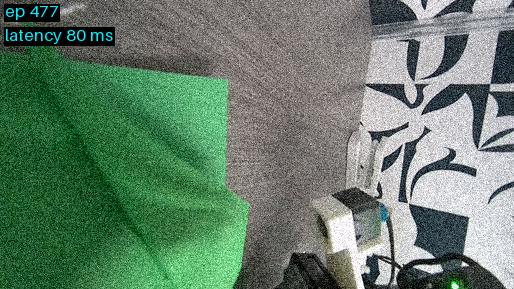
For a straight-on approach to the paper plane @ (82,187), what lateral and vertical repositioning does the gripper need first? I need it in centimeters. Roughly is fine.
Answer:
left by 7 and up by 4
